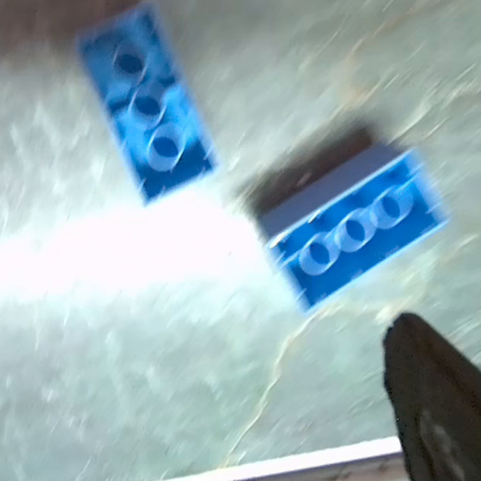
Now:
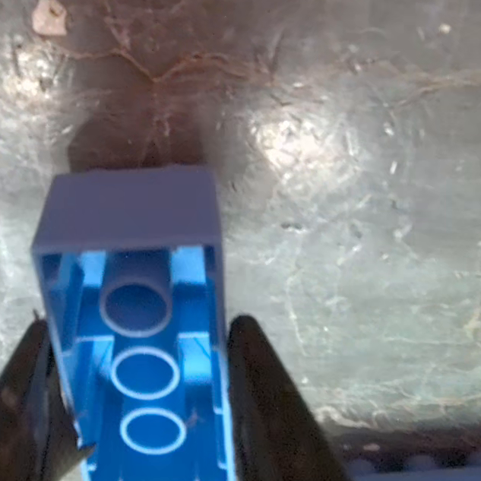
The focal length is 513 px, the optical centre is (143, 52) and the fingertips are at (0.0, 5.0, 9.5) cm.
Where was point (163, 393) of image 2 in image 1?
[159, 120]
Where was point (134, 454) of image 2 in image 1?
[159, 172]
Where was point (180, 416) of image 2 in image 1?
[173, 133]
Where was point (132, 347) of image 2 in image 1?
[135, 92]
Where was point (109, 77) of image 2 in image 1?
out of view
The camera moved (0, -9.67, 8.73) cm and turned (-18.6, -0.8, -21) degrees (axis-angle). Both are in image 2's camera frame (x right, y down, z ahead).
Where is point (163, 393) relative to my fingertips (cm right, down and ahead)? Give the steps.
Same point in image 1: (159, 120)
Lens distortion: small
Corrected for the turn = (159, 120) rotated by (18.6, 0.8, 21) degrees = (171, -42)
Parallax in y = -42 − 393 = -435 px
Pixels from centre = -42 − 52 = -94 px
Depth = (focal length × move down − pixels from centre × move ahead) ÷ parallax = (513 × (-9.67) − (-94) × 8.73) ÷ (-435) = (-4960.71 − (-820.62)) ÷ (-435) = -4140.09 ÷ (-435) = 9.5 cm
Right of the camera ≈ 0.4 cm
Down from the camera ≈ 5.9 cm
Offset = (right, down, depth) − fingertips = (0.4, 5.9, 9.5) − (0.0, 5.0, 9.5) = (0.4, 0.9, 0.0) cm
Between the fingers? yes
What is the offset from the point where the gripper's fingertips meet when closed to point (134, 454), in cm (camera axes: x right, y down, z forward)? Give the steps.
Same point in image 1: (159, 172)
Lens distortion: small
Corrected for the turn = (159, 172) rotated by (18.6, 0.8, 21) degrees = (153, 6)
Parallax in y = 6 − 454 = -448 px
Pixels from centre = 6 − 52 = -46 px
Depth = (focal length × move down − pixels from centre × move ahead) ÷ parallax = (513 × (-9.67) − (-46) × 8.73) ÷ (-448) = (-4960.71 − (-401.58)) ÷ (-448) = -4559.13 ÷ (-448) = 10.2 cm
Right of the camera ≈ -0.2 cm
Down from the camera ≈ 7.5 cm
Offset = (right, down, depth) − fingertips = (-0.2, 7.5, 10.2) − (0.0, 5.0, 9.5) = (-0.2, 2.5, 0.7) cm
Between the fingers? no
